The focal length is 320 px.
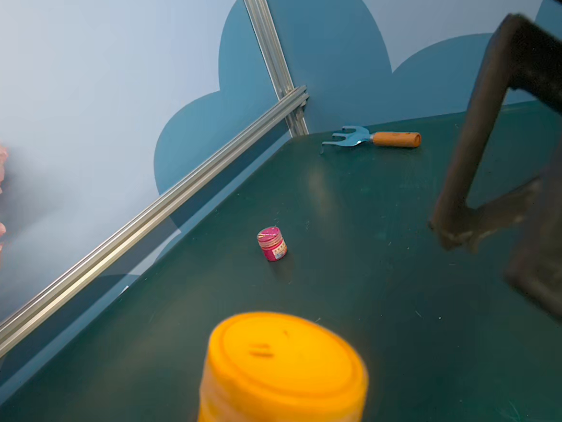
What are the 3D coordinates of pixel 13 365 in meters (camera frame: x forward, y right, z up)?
(0.423, -0.384, -0.206)

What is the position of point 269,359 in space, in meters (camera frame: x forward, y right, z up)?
(0.063, -0.002, -0.028)

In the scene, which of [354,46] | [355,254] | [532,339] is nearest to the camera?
[532,339]

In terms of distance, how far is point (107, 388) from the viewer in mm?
349

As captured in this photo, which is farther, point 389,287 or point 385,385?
point 389,287

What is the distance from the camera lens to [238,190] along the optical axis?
25.98 inches

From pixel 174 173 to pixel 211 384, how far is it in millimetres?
580

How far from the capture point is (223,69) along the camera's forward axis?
2.170 feet

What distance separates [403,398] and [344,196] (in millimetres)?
297

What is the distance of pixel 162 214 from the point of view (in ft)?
1.76

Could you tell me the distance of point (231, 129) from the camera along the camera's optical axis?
69.0cm

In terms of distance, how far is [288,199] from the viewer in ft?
1.82

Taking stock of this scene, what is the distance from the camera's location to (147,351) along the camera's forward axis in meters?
0.38

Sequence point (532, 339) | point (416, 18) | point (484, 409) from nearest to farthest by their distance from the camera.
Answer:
point (484, 409), point (532, 339), point (416, 18)

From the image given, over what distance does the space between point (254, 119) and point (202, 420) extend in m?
0.71

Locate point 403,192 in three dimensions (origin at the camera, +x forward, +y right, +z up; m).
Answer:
(0.452, 0.162, 0.021)

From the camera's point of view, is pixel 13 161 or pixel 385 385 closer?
pixel 385 385

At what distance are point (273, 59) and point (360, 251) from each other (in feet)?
1.67

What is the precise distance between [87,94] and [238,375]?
54.8 cm

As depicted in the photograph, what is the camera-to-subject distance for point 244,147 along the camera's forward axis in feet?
2.15

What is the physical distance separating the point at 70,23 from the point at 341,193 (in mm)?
458

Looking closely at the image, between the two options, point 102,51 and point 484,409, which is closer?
point 484,409

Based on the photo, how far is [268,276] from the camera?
0.41m
